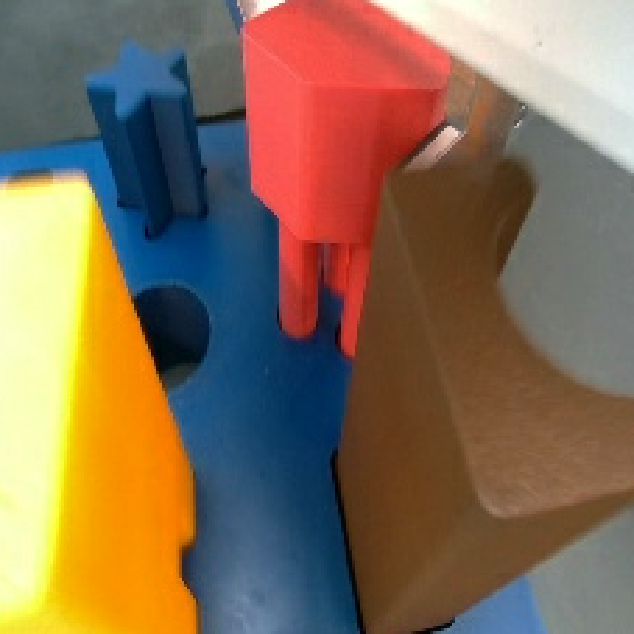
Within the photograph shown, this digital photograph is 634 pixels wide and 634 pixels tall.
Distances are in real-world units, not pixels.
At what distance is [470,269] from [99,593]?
66 millimetres

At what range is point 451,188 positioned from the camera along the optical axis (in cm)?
7.9

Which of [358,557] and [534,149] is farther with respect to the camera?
[534,149]

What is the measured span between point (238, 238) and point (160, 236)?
0.037m

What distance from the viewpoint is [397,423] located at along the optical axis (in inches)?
3.24

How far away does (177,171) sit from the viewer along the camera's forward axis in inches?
7.74

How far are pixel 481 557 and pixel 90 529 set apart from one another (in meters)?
0.059

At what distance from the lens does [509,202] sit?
0.261 ft

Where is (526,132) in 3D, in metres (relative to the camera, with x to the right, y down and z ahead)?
(0.163, -0.108, 0.339)

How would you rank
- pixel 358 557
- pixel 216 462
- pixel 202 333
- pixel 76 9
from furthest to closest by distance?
pixel 76 9
pixel 202 333
pixel 216 462
pixel 358 557

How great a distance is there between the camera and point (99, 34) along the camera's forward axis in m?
0.294

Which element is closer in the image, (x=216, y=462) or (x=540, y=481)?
(x=540, y=481)

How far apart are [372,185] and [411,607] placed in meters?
0.086

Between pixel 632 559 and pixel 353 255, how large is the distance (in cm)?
16.6

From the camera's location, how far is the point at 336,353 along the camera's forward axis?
18.0 cm

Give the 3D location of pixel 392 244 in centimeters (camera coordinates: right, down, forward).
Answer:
(1.3, -1.0, 7.7)

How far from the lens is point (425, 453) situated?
7.0 centimetres

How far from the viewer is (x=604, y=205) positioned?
305 mm

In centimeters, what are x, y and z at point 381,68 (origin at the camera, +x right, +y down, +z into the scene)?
(1.8, -5.1, 11.9)

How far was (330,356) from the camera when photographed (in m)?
0.180

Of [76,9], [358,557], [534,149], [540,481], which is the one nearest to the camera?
[540,481]
